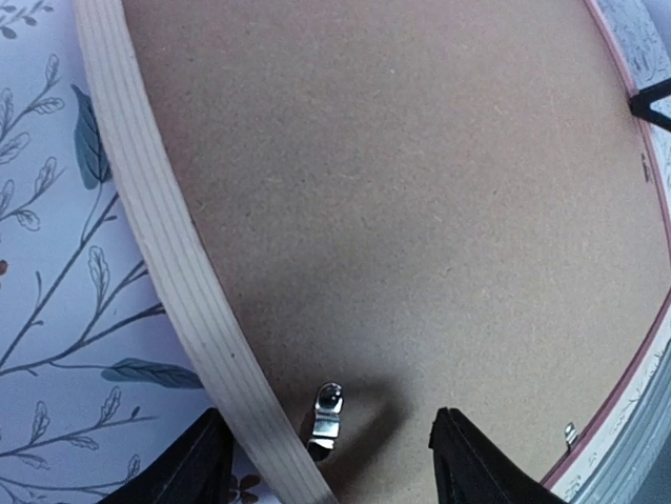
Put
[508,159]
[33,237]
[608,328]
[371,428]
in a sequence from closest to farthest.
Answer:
[33,237]
[371,428]
[508,159]
[608,328]

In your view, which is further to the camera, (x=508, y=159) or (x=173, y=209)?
(x=508, y=159)

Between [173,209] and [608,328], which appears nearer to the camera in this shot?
[173,209]

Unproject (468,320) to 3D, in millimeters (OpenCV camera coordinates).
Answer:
(48, 25, 123)

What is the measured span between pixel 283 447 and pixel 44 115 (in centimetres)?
12.0

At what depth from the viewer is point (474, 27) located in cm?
13.8

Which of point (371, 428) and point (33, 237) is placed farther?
point (371, 428)

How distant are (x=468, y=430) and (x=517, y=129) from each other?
12.7 centimetres

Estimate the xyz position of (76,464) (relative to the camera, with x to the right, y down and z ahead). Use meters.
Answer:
(-0.080, 0.066, 0.077)

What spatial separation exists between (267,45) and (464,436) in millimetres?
127

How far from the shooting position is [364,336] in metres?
0.108

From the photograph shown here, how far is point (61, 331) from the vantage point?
80mm

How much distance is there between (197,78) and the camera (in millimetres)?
95

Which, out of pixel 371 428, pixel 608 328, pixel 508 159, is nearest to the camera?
pixel 371 428

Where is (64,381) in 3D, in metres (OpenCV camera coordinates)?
(-0.079, 0.038, 0.079)

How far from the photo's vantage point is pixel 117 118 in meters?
0.075

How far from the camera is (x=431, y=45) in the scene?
0.127m

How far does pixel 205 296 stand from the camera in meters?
0.080

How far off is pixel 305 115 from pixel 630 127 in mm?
257

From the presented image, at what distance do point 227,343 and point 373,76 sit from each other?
0.099m

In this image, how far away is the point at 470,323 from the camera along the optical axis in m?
0.123

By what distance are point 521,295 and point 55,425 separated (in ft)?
0.571

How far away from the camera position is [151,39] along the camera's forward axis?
0.089m
